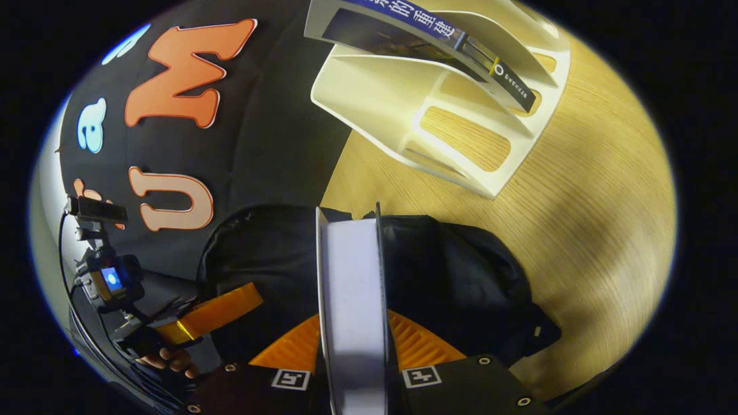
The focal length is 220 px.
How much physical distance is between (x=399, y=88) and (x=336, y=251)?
334 mm

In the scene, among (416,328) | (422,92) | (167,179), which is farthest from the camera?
(167,179)

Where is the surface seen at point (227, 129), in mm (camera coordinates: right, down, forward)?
(-351, -236, 434)

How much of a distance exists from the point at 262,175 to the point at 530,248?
2.121 feet

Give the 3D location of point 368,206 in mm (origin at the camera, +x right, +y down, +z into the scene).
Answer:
(0, -3, 463)

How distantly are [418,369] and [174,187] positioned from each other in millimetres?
721

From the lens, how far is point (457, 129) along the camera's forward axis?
0.28 m

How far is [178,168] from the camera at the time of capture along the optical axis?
16.53 inches

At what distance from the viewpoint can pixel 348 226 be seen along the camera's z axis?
0.421 ft

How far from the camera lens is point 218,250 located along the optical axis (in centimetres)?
14.7

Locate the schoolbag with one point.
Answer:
[456, 280]

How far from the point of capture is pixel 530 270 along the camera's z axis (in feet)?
0.54

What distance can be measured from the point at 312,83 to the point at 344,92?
0.24 meters

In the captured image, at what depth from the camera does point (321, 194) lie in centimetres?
73.7

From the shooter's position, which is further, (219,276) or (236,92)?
(236,92)

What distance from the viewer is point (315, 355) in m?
0.08

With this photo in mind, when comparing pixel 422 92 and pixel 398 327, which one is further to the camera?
pixel 422 92

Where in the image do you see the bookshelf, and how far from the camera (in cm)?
(402, 103), 33.9 cm

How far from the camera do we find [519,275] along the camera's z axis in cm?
16.5
